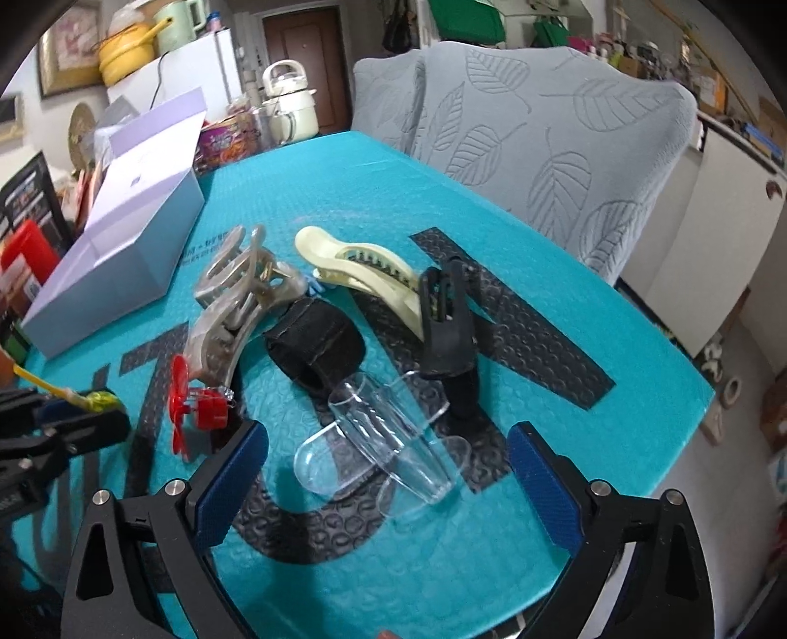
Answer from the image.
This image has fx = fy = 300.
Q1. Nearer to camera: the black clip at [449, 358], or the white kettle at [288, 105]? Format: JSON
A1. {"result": "black clip"}

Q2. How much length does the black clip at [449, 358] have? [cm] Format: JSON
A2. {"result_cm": 6.3}

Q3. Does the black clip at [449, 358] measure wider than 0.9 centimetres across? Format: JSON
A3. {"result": true}

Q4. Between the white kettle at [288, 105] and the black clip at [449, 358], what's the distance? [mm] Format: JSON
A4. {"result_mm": 584}

